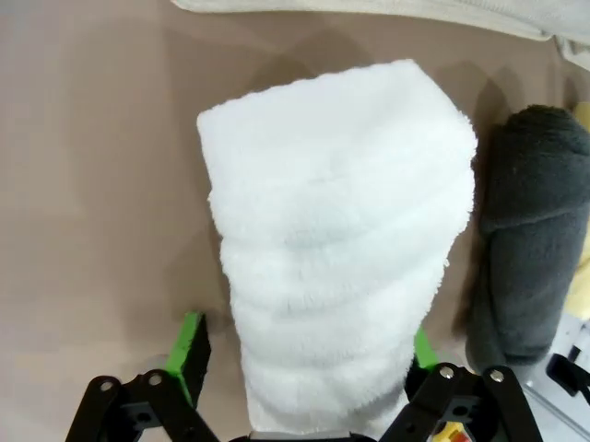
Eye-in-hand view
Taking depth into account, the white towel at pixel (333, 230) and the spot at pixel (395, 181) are 1.9cm apart.
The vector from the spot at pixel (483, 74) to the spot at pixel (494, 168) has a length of 6.2cm.
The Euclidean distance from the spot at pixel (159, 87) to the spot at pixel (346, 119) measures 7.7cm.
